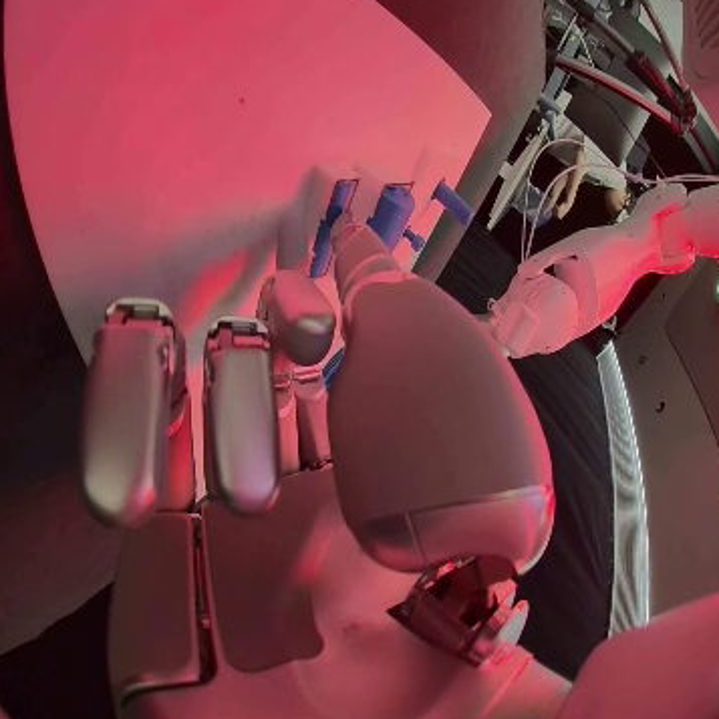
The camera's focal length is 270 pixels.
From the camera's point of view, is the spot at pixel column 462, row 144 or the spot at pixel column 401, row 15 farther away? spot at pixel column 462, row 144
What's the camera depth reading for the spot at pixel column 212, row 89? Measure in mm. 53
Depth of the spot at pixel column 411, row 200 from the viewer? Measure in mm. 146
